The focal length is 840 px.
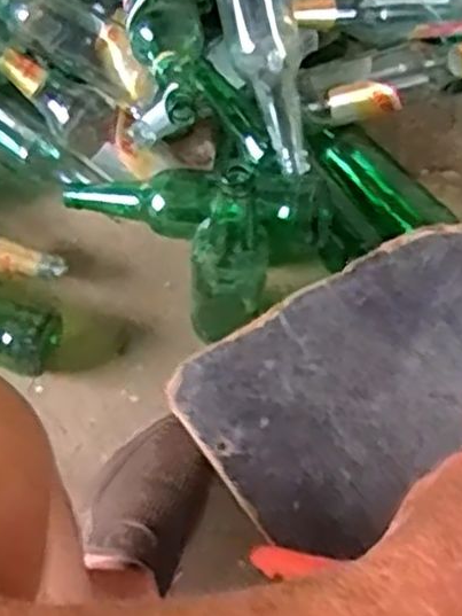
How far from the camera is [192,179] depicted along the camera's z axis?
820 mm

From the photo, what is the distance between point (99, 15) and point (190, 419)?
539 mm

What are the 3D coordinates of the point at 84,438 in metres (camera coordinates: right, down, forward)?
(-0.139, 0.123, 0.812)

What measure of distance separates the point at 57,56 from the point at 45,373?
350 mm

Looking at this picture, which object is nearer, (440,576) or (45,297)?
(440,576)

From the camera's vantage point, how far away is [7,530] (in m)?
0.27

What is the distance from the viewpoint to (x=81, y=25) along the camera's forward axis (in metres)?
0.91

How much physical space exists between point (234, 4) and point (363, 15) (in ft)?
0.48

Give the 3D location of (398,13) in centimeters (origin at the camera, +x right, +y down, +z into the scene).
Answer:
(17.6, -30.9, 86.6)

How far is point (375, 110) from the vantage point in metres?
0.87

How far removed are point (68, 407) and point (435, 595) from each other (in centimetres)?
61.3

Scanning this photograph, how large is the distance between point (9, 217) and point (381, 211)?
403mm

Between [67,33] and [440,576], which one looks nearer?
[440,576]

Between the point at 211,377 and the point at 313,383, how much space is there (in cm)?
7.1

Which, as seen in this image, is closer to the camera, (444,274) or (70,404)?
(444,274)

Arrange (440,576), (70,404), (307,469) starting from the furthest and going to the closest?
(70,404) → (307,469) → (440,576)

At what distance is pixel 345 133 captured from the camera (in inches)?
35.39

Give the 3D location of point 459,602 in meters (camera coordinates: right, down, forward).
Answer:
(0.062, 0.080, 0.239)

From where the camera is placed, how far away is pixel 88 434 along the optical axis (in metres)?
0.81

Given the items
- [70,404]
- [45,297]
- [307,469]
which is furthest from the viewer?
[45,297]

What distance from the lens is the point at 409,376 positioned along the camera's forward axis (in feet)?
1.97

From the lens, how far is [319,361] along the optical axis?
0.59 m

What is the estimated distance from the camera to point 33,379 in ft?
2.70
